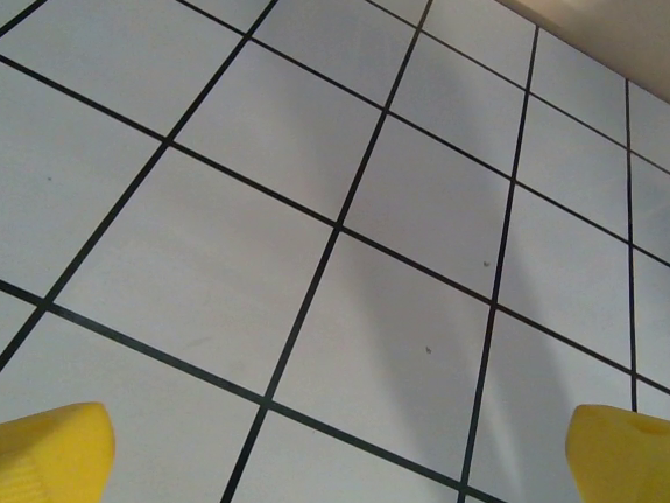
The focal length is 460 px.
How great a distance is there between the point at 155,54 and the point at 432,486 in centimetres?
26.9

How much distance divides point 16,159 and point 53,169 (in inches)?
0.62

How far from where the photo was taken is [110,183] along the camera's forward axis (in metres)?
0.219

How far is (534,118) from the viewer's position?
356 millimetres

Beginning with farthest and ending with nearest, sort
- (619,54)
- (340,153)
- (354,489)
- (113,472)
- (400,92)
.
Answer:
1. (619,54)
2. (400,92)
3. (340,153)
4. (354,489)
5. (113,472)

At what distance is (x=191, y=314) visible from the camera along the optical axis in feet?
0.669

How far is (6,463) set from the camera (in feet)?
0.217

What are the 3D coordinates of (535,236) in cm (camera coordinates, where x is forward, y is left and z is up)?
(29.9, -13.0, 1.0)

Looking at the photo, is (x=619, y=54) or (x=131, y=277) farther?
(x=619, y=54)

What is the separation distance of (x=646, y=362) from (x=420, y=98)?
22.3 cm

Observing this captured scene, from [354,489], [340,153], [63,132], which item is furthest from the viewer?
[340,153]

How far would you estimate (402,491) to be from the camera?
20.0 cm

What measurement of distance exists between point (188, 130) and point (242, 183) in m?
0.042

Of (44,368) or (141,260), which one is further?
(141,260)

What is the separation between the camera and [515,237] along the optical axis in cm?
29.3

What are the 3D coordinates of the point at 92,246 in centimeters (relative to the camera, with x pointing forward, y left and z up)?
(20.3, 10.8, 0.2)

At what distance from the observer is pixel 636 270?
31.7cm

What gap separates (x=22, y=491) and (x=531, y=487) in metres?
0.224

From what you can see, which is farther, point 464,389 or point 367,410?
point 464,389

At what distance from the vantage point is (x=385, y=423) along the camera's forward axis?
211mm

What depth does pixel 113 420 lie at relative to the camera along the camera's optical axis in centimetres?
17.6

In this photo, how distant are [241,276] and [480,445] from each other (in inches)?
5.58

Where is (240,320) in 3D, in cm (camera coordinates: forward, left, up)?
(21.0, 4.3, -3.1)
